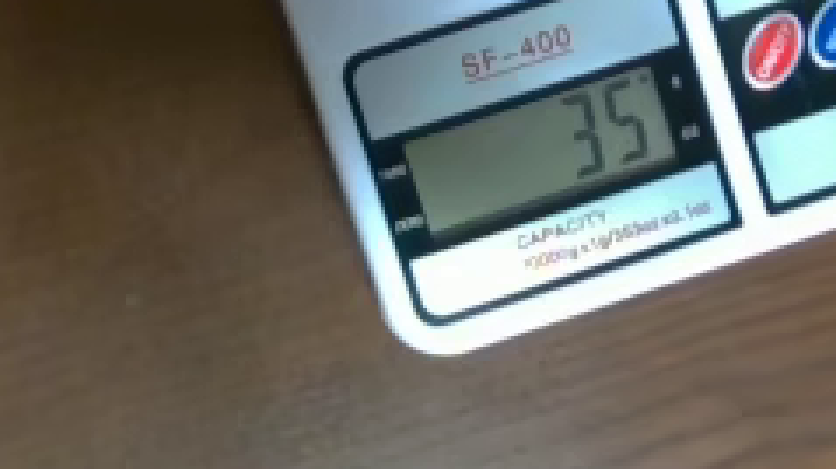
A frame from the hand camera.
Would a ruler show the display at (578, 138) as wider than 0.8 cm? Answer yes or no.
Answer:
yes
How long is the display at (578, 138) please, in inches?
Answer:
2.0 in
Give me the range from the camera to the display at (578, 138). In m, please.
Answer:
0.223 m
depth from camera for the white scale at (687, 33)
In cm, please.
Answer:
22.4 cm
